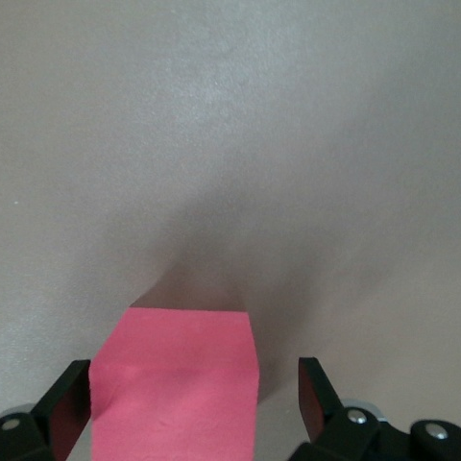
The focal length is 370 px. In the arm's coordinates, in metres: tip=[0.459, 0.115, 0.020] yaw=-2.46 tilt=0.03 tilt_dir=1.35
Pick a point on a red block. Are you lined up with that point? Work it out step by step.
Red block: at (175, 394)
Where the gripper would land: (195, 367)
Gap right in the picture ≈ -0.004 m
Gap up in the picture ≈ 0.008 m (measured in the arm's xy plane; from this camera angle, the point appears below the landing spot)
Picture right, in the arm's axes = (cos(yaw), sin(yaw)) = (cos(-2.46), sin(-2.46)) = (-0.777, -0.630)
Picture up, in the arm's axes = (-sin(yaw), cos(yaw)) = (0.630, -0.777)
Move = gap right * picture right + gap up * picture up = -0.004 * (-0.777, -0.630) + 0.008 * (0.630, -0.777) = (0.008, -0.004) m
Goal = tip + move = (0.459, 0.115) + (0.008, -0.004) = (0.467, 0.111) m
Distance to move = sqrt(0.008^2 + (-0.004)^2) = 0.009 m
Lined up (within 0.02 m)? 0.009 < 0.02, so yes
